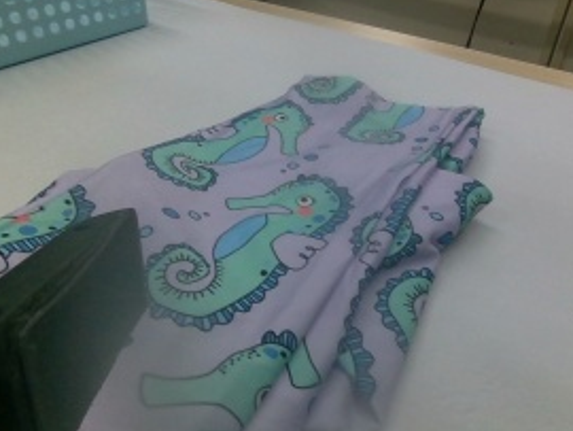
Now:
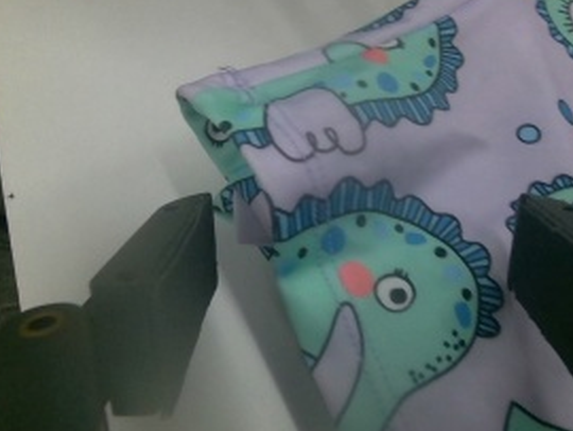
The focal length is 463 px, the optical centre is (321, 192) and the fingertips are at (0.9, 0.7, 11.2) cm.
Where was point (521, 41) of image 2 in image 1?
[136, 185]
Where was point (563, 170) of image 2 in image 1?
[168, 242]
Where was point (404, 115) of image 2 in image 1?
[41, 244]
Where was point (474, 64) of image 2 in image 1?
[101, 206]
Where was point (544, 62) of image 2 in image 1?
[155, 193]
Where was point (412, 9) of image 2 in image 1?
[52, 188]
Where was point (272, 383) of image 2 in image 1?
out of view
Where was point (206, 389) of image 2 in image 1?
out of view
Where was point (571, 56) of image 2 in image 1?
[176, 184]
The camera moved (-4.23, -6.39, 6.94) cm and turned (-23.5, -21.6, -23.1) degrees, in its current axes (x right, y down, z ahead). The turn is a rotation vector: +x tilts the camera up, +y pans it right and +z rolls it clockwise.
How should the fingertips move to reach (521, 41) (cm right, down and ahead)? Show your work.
Same point in image 1: (136, 185)
Lens distortion: small
Without the rotation = (136, 185) rotated by (23.5, 21.6, 23.1) degrees = (365, -50)
Parallax in x = 365 − 521 = -156 px
Pixels from centre = 365 − 321 = 44 px
Depth = (focal length × move right − pixels from centre × move ahead) ÷ parallax = (463 × (-4.23) − 44 × 6.94) ÷ (-156) = (-1958.49 − 305.36) ÷ (-156) = -2263.85 ÷ (-156) = 14.5 cm
Right of the camera = (x − centre x) × depth ÷ focal length = (521 − 321) × 14.5 ÷ 463 = 6.3 cm
Down from the camera = (y − centre y) × depth ÷ focal length = (41 − 192) × 14.5 ÷ 463 = -4.7 cm
From the fingertips = (right, down, depth) − fingertips = (6.3, -4.7, 14.5) − (0.9, 0.7, 11.2) = (5.4, -5.4, 3.3) cm
Would the fingertips close on that exact spot? no
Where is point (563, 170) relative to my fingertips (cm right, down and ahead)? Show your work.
Same point in image 1: (168, 242)
Lens distortion: small
Without the rotation = (168, 242) rotated by (23.5, 21.6, 23.1) degrees = (374, 22)
Parallax in x = 374 − 563 = -189 px
Pixels from centre = 374 − 321 = 53 px
Depth = (focal length × move right − pixels from centre × move ahead) ÷ parallax = (463 × (-4.23) − 53 × 6.94) ÷ (-189) = (-1958.49 − 367.82) ÷ (-189) = -2326.31 ÷ (-189) = 12.3 cm
Right of the camera = (x − centre x) × depth ÷ focal length = (563 − 321) × 12.3 ÷ 463 = 6.4 cm
Down from the camera = (y − centre y) × depth ÷ focal length = (170 − 192) × 12.3 ÷ 463 = -0.6 cm
From the fingertips = (right, down, depth) − fingertips = (6.4, -0.6, 12.3) − (0.9, 0.7, 11.2) = (5.5, -1.3, 1.1) cm
Would the fingertips close on that exact spot? no
